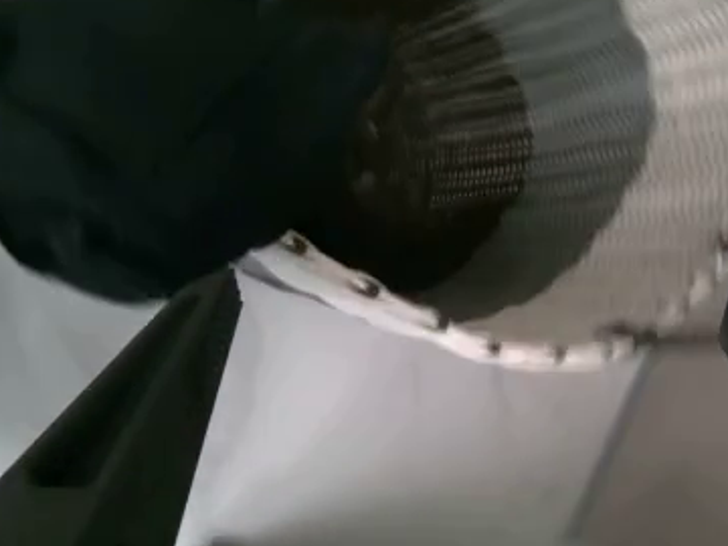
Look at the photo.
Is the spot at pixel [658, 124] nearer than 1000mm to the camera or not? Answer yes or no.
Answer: yes
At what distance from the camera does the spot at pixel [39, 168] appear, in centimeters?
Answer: 23.8cm
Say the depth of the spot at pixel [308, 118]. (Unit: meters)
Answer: 0.256m
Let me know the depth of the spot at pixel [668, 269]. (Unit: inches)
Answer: 18.1in
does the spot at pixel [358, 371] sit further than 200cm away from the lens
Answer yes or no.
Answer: no
